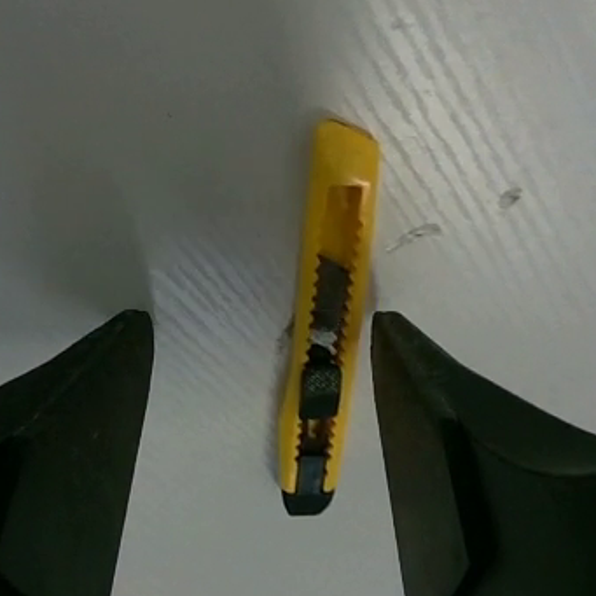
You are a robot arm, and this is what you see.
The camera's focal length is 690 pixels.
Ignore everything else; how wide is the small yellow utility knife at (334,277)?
0.6 inches
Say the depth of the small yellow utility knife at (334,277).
5.6 inches
